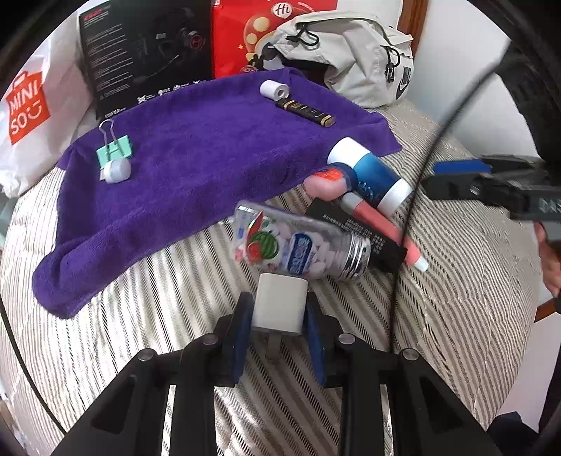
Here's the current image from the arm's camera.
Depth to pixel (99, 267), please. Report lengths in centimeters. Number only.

10.3

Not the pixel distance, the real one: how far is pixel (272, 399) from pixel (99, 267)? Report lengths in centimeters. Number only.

13.3

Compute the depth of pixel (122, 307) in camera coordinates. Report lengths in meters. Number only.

0.115

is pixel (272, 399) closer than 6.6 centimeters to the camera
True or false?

False

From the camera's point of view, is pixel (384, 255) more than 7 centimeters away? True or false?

True

